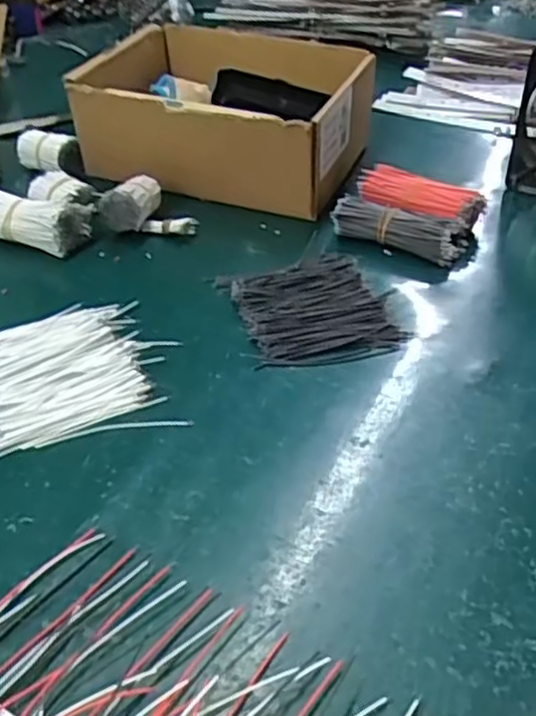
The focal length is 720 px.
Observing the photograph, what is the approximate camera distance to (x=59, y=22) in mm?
1068

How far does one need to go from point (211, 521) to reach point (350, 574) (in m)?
0.072

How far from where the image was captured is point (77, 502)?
1.193 ft

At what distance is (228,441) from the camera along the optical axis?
1.301ft

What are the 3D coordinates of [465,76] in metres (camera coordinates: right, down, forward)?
(0.215, -0.307, 0.771)

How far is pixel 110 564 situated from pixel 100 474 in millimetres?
56

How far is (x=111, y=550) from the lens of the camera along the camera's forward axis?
341 mm

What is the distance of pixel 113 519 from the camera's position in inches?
13.94

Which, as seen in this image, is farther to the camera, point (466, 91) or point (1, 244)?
point (466, 91)

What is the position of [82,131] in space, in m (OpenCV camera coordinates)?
(-0.161, -0.197, 0.629)

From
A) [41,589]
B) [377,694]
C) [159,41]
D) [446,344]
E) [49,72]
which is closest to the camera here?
[377,694]

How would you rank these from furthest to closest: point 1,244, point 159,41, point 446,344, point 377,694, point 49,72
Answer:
1. point 49,72
2. point 159,41
3. point 1,244
4. point 446,344
5. point 377,694

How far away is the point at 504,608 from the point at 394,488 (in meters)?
0.078

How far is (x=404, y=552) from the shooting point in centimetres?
33.6

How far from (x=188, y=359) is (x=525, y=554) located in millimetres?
225

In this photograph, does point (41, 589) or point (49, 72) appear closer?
point (41, 589)

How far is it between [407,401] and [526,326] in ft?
0.378

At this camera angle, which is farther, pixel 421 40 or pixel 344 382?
pixel 421 40

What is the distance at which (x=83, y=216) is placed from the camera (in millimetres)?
550

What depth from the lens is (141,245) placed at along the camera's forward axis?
0.560 m

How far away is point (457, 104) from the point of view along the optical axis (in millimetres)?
741

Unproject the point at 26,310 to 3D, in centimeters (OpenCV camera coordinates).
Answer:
(-16.2, -3.2, 49.1)

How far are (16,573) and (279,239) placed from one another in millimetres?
320
